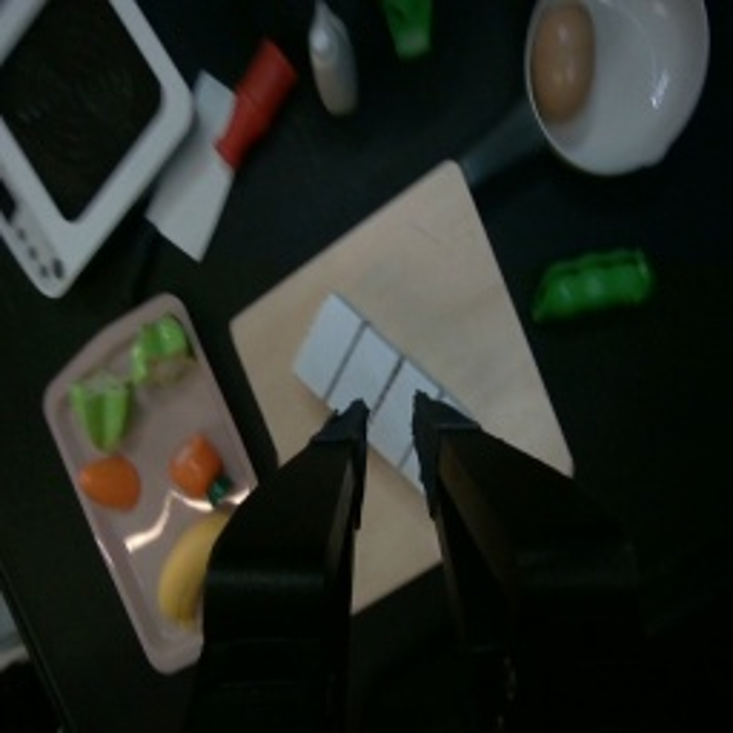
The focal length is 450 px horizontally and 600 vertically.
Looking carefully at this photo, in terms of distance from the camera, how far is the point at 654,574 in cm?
34.6

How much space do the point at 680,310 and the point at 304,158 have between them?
0.994ft

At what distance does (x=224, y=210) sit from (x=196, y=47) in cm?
10.3

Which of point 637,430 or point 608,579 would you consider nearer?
point 608,579

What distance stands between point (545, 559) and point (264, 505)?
0.163ft

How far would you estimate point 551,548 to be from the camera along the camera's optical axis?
7.2 centimetres

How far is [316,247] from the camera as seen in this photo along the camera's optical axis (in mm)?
368

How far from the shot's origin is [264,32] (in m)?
0.362

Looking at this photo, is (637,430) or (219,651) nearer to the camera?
(219,651)

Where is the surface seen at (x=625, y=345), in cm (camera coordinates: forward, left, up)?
(34.0, -19.8, 1.3)

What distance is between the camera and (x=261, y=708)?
2.52 inches

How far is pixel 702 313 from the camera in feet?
1.088

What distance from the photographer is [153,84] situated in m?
0.354

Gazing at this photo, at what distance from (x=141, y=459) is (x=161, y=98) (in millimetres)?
228

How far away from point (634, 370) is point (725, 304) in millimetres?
73

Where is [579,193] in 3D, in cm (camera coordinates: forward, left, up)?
(34.3, -16.4, 10.1)

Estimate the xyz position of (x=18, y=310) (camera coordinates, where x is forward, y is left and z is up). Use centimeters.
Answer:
(40.4, 31.6, 3.9)

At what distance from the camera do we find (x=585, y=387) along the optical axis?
34.5cm

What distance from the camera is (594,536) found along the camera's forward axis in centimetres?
7.3

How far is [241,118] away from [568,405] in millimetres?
304

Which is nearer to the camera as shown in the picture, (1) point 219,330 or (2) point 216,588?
(2) point 216,588
